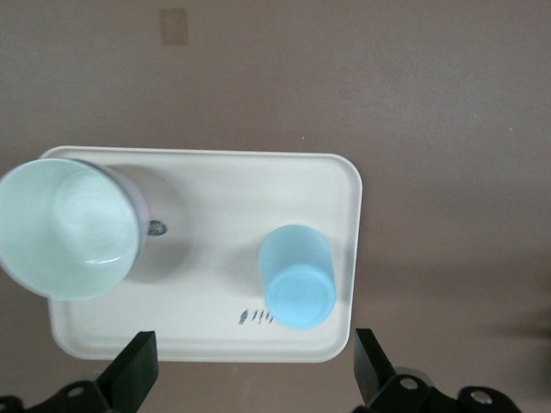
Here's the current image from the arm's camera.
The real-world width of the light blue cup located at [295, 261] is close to 6 centimeters.
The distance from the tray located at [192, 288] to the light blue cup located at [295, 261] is 13 centimeters.
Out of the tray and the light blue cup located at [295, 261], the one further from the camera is the tray.
